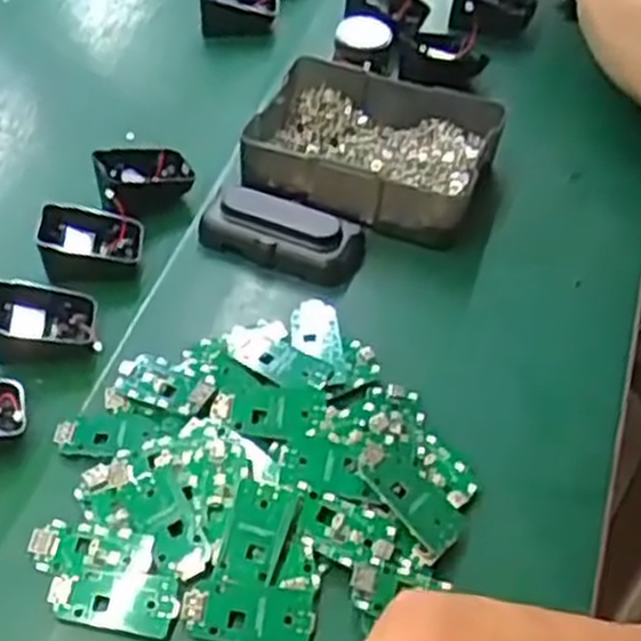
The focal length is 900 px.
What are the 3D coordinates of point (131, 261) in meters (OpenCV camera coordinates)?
(-0.128, -0.040, 0.613)

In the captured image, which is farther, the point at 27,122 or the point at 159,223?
the point at 27,122

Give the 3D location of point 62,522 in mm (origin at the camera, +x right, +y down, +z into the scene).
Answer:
(-138, 107, 463)

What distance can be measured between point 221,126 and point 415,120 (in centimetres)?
29.8

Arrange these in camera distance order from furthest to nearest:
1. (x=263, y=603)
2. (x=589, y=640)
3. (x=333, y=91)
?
(x=333, y=91) → (x=263, y=603) → (x=589, y=640)

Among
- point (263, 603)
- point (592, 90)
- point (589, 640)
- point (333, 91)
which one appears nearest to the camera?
point (589, 640)

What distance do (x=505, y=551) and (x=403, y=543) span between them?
0.06 metres

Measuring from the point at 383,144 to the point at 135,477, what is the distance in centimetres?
33.6

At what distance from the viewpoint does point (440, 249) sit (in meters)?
0.63

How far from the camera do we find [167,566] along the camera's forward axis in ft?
1.47

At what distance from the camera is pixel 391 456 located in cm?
48.5

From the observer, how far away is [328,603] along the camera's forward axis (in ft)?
1.44

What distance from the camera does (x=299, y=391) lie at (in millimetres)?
515

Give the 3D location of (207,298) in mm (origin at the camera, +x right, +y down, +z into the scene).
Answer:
(-80, -15, 640)

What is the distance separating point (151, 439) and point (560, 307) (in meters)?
0.28

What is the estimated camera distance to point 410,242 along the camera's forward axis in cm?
63.9

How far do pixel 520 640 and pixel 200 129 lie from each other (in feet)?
2.48

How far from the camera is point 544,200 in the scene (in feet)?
2.23

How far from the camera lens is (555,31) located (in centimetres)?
79.9

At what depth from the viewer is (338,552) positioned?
0.46 m

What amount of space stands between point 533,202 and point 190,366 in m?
0.29

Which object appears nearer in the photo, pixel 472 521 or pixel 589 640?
pixel 589 640
